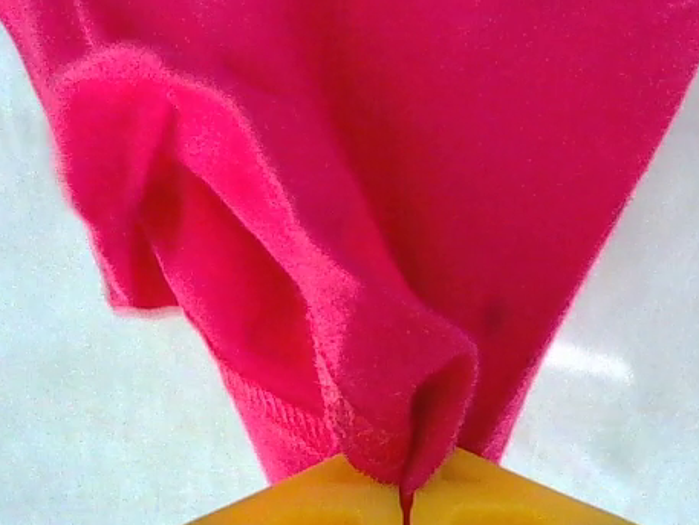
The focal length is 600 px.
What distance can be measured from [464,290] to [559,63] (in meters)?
0.060

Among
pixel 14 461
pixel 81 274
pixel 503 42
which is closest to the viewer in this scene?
pixel 503 42

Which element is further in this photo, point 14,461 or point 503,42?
point 14,461

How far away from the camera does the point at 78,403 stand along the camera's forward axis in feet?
0.774

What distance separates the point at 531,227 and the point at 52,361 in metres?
0.183

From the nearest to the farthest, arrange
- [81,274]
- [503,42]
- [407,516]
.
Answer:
[407,516] < [503,42] < [81,274]

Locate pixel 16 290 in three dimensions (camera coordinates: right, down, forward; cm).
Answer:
(-12.0, 1.0, 22.6)

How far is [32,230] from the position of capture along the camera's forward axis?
0.213 m

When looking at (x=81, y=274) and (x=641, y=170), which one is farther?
(x=81, y=274)

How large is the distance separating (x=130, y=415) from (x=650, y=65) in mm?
205

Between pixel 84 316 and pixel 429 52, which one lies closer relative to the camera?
pixel 429 52

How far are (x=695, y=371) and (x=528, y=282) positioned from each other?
52 mm

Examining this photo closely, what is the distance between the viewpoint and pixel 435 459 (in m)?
0.079

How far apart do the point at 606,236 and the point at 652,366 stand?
4.0 centimetres

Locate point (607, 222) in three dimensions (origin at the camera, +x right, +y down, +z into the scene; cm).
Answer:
(6.6, -1.0, 14.8)

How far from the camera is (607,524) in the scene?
0.064 metres

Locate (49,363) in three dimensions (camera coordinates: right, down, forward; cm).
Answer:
(-11.1, 3.8, 23.3)

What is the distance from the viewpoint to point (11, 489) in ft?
0.880

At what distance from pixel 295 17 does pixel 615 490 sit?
162 millimetres

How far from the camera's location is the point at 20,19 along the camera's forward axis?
17.8 cm

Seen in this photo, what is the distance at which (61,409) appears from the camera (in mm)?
240

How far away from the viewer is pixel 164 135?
0.162 meters

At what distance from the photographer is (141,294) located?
0.637 feet
